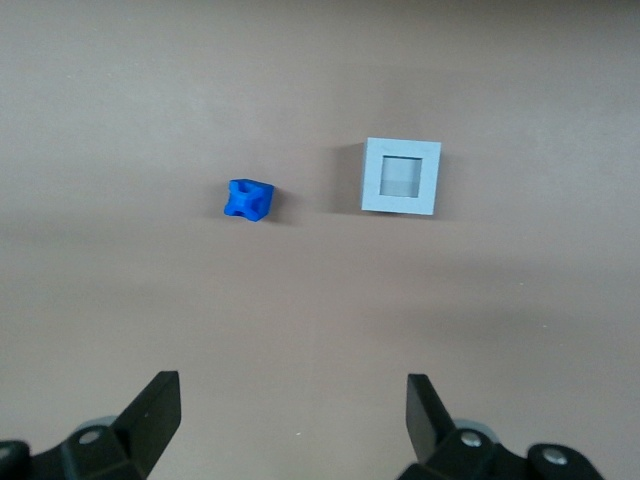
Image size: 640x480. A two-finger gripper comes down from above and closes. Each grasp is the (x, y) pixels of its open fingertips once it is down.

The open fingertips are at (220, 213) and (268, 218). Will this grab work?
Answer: Yes

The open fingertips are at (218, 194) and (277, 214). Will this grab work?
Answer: Yes

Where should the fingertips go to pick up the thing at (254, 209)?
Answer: [[217, 202], [275, 194]]

